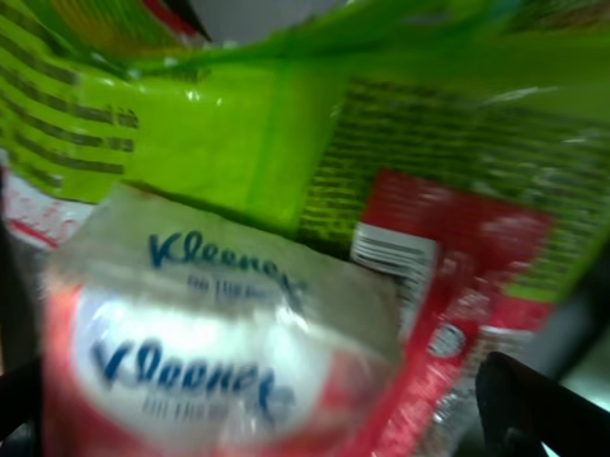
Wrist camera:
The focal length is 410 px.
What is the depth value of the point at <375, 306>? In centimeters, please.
The point at <375, 306> lies at roughly 6.8 centimeters from the camera.
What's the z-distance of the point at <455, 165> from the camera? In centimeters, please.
The estimated depth of the point at <455, 165> from the camera is 7.5 centimeters.
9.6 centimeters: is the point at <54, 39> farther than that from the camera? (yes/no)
no
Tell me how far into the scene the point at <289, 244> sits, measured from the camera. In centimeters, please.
The point at <289, 244> sits 7.2 centimeters from the camera.
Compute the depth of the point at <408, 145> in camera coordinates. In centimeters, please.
The point at <408, 145> appears at a camera distance of 7.2 centimeters.
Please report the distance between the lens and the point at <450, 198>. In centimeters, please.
The camera depth at the point at <450, 198> is 7.7 centimeters.
